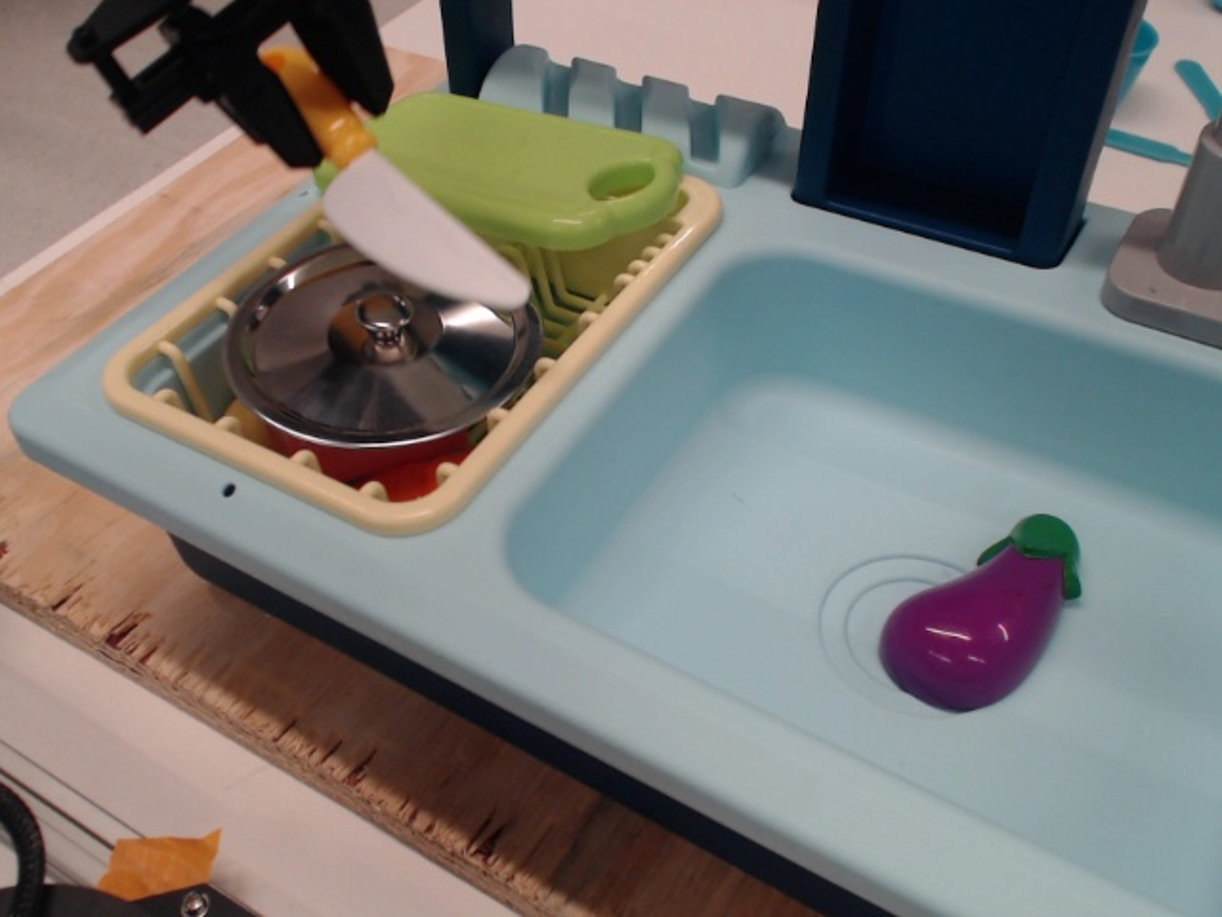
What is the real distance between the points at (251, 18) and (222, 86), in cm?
2.2
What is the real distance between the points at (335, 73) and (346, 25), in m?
0.035
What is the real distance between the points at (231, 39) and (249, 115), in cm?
2.1
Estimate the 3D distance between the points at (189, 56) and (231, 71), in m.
0.012
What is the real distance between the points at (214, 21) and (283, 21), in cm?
1.9
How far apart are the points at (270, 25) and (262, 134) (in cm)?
3.0
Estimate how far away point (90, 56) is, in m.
0.303
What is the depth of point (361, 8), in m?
0.339
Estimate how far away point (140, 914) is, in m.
0.264
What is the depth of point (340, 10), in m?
0.335
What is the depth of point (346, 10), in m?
0.336
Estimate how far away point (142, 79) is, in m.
0.321
